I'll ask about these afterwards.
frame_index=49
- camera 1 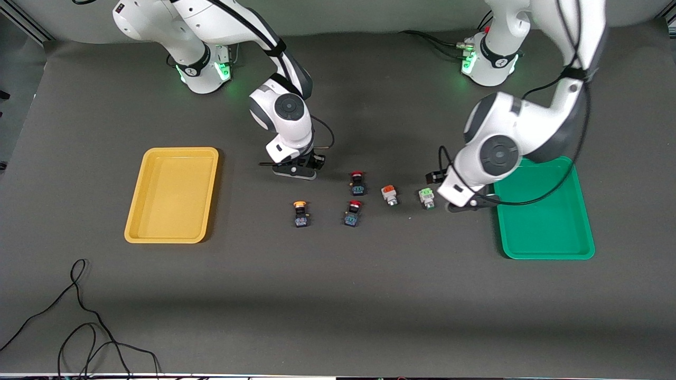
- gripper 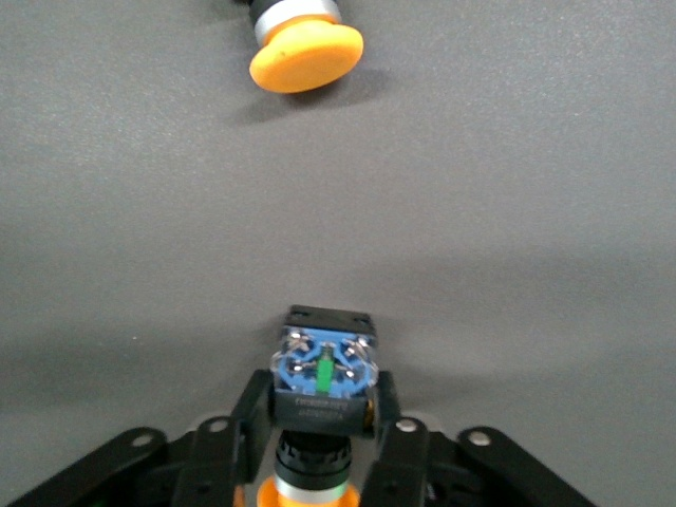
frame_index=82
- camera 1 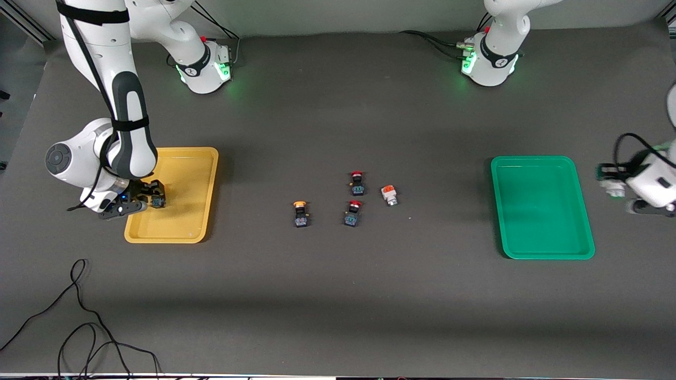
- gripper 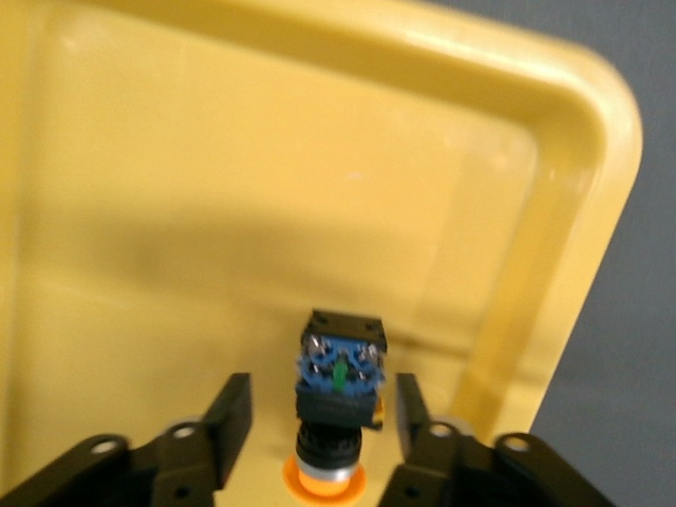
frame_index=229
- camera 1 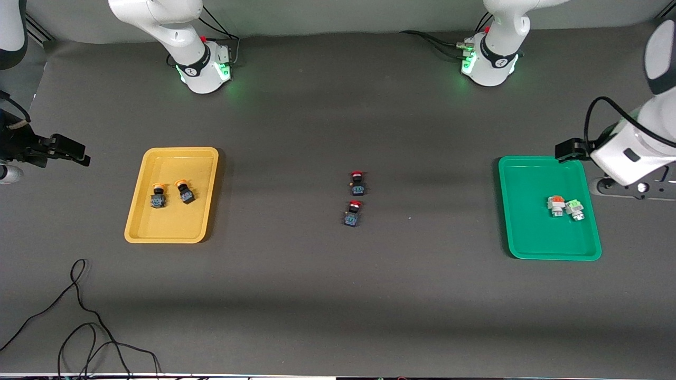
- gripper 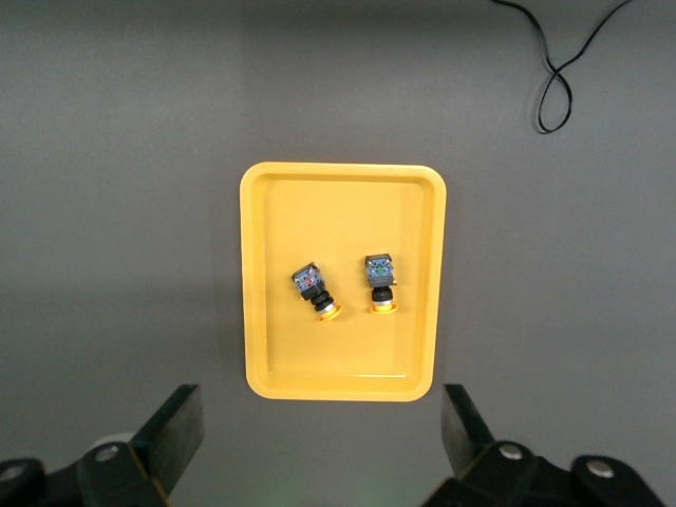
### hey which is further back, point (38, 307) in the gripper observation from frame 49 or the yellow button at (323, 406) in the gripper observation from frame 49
Point (38, 307) in the gripper observation from frame 49.

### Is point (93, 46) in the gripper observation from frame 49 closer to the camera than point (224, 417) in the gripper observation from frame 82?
No.

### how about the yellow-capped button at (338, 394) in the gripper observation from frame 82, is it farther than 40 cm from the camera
No.

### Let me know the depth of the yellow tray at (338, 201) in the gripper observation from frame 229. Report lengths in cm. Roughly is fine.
55 cm.

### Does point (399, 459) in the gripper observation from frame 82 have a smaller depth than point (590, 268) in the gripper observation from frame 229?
Yes.

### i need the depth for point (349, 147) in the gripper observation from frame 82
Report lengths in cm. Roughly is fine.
17 cm.

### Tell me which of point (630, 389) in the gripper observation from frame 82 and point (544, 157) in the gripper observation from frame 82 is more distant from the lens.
Point (630, 389) in the gripper observation from frame 82.

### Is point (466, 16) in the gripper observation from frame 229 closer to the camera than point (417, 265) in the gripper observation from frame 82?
No.

